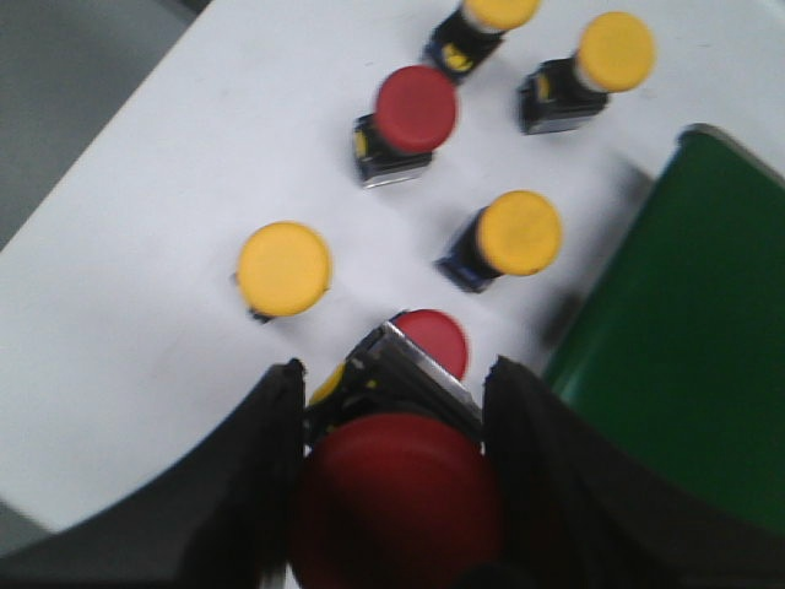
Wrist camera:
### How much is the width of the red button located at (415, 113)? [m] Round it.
0.04 metres.

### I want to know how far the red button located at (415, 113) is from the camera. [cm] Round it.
26 centimetres.

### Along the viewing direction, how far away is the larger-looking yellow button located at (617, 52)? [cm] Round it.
28 centimetres.

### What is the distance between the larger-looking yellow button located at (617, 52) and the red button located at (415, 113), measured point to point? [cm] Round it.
10 centimetres.

